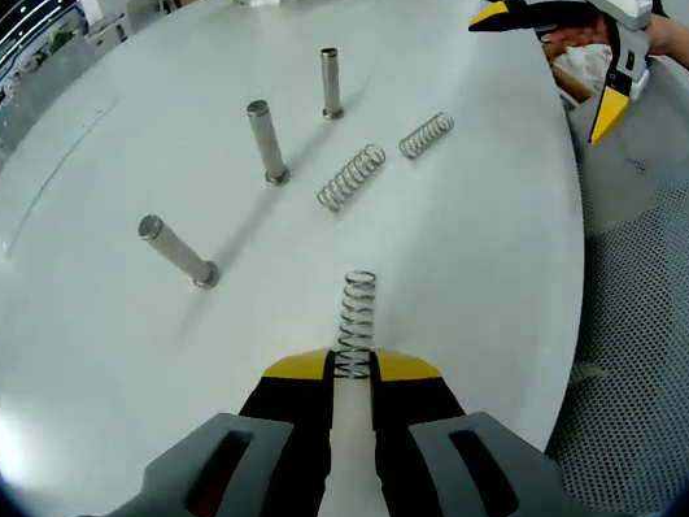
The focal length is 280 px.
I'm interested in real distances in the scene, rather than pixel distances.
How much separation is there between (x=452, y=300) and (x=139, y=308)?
0.19 metres

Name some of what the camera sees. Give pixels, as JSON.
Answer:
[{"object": "tabletop", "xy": [112, 318]}]

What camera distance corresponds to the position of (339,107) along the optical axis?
0.19m

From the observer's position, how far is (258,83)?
0.23 m

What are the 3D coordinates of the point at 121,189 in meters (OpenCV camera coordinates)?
(-0.199, -0.056, 0.178)

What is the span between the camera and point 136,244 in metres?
0.16

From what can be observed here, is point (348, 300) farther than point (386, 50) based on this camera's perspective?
No

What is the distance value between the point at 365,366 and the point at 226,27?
0.56 metres

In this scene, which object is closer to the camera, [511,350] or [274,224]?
[511,350]

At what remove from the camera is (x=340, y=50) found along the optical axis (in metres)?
0.26

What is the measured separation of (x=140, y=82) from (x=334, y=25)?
0.32 metres

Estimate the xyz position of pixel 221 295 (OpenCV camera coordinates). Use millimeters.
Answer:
(-69, 22, 143)

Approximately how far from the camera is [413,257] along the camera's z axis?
5.90 inches

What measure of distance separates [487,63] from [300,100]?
259 mm

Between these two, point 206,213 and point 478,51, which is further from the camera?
point 478,51

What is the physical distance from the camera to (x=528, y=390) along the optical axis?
0.378 ft

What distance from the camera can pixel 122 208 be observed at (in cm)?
17.0

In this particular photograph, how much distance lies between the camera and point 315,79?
0.23 meters
